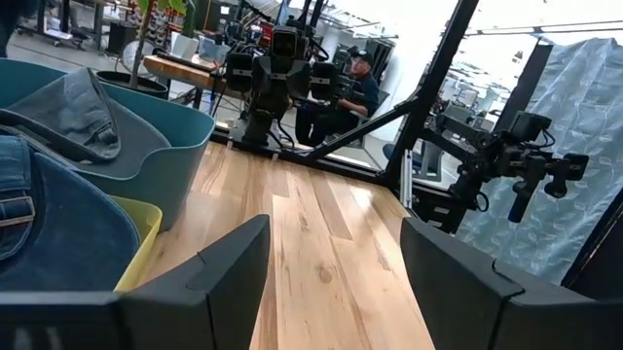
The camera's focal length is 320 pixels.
- camera range to the surface at (299, 226): 0.50 m
- closer to camera (the surface at (601, 84) vs the surface at (474, 150)): the surface at (474, 150)
- lens-to-surface at (110, 18) distance: 3.75 m
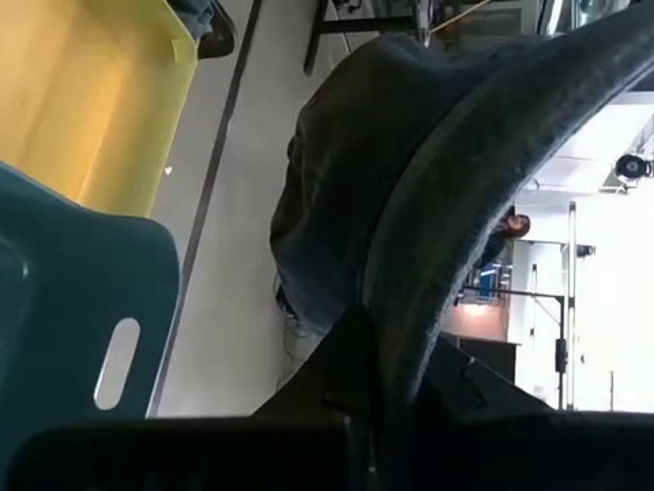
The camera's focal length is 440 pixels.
- camera range to the surface at (537, 306): 4.22 m
- closer to camera (the surface at (173, 41) vs the surface at (496, 392)): the surface at (496, 392)
- lens-to-surface at (141, 87) distance: 0.40 m
